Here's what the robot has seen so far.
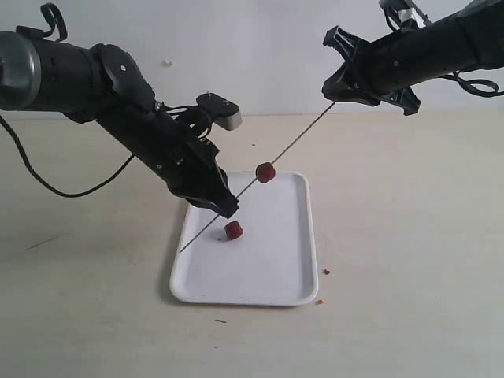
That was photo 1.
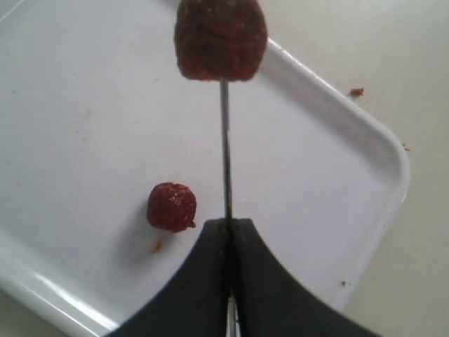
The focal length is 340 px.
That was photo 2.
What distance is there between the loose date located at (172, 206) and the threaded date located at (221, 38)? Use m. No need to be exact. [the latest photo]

0.10 m

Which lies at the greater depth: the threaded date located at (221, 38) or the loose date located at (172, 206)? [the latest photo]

The loose date

